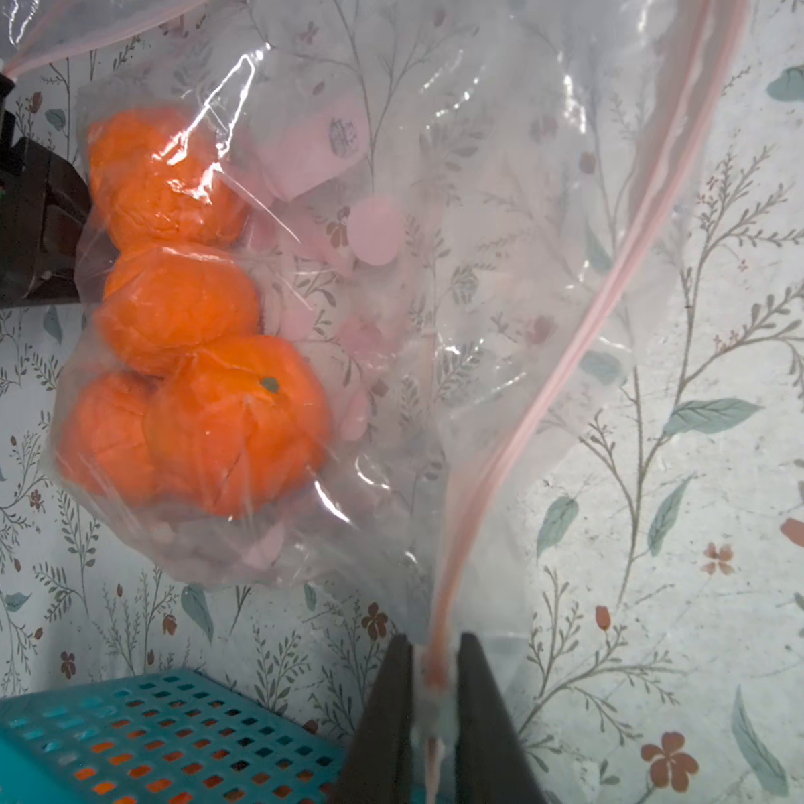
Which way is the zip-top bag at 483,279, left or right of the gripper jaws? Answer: Right
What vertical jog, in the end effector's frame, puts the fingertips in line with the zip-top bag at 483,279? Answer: 0.043 meters up
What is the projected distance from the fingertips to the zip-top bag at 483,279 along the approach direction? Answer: 0.137 meters
